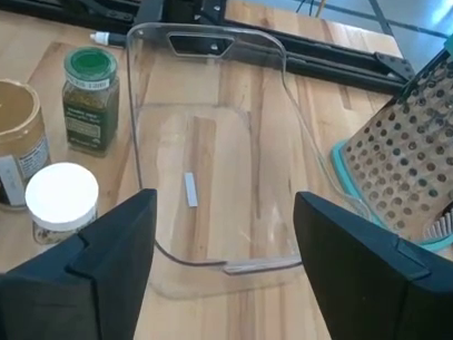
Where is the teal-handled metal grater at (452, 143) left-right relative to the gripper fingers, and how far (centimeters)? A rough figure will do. 21 cm to the right
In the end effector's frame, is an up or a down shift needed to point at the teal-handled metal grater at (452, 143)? down
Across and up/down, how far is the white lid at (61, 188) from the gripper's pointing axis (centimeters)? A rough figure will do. 10 cm to the left, then 6 cm down
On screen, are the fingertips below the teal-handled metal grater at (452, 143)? yes
